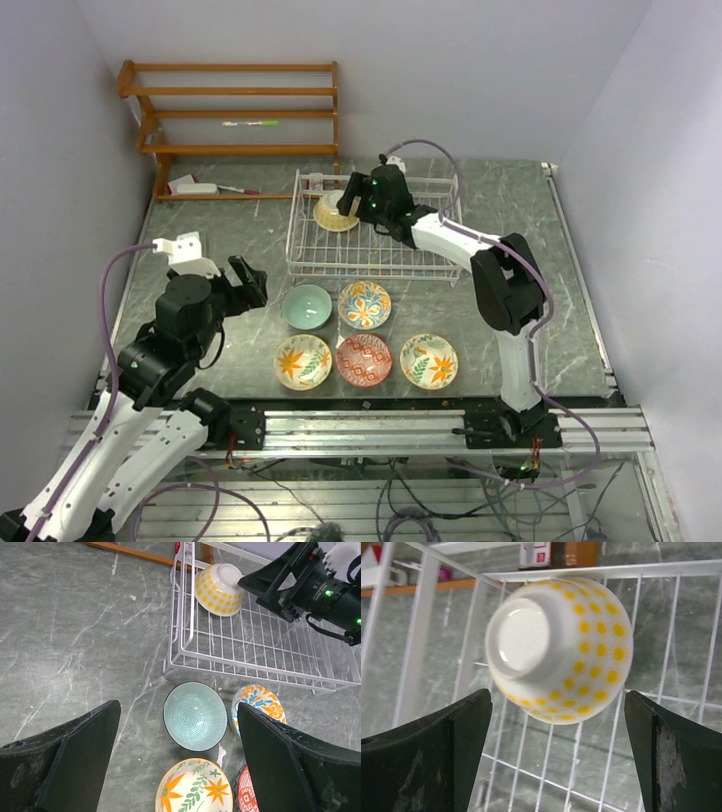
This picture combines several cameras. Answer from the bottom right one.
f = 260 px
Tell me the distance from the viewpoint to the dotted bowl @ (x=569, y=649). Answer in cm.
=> 15.9
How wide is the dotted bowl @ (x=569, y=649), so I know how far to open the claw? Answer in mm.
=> 103
